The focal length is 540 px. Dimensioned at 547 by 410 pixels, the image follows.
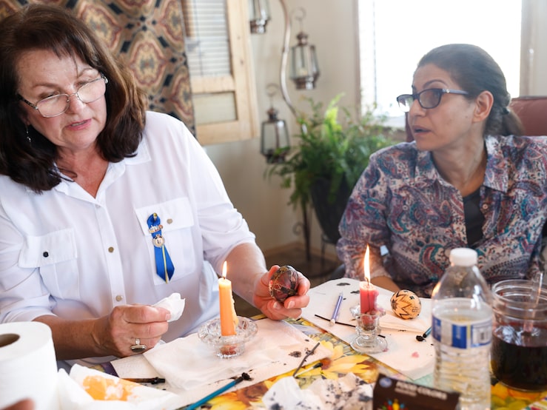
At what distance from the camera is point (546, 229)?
5.49 ft

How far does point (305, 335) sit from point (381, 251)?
85 centimetres

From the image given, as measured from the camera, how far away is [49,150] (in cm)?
150

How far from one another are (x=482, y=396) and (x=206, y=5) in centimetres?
256

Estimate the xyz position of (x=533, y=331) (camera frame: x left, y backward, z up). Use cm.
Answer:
(-42, -89, -21)

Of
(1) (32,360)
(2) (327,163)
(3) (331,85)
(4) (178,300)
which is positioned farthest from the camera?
(3) (331,85)

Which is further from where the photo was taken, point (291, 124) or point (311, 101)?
point (291, 124)

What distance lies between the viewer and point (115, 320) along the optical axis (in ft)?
3.59

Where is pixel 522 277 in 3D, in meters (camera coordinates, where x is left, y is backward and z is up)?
(-0.75, -1.64, -0.22)

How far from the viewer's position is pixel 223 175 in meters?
3.55

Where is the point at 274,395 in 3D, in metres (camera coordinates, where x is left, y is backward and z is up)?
(0.00, -0.86, -0.30)

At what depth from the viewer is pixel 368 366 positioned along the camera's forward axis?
959 mm

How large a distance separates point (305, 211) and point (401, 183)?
160cm

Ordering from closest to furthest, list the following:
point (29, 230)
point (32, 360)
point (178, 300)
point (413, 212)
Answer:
point (32, 360) < point (178, 300) < point (29, 230) < point (413, 212)

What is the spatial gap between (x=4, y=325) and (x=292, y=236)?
10.6 ft

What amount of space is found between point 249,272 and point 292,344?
1.32 ft

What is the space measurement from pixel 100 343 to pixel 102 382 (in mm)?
296

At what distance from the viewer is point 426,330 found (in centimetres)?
107

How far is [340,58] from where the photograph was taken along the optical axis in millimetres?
3338

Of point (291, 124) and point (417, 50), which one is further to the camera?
point (291, 124)

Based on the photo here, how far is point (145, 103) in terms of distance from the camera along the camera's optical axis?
5.45 feet

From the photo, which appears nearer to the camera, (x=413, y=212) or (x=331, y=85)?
(x=413, y=212)

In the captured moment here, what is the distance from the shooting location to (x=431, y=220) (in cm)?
167
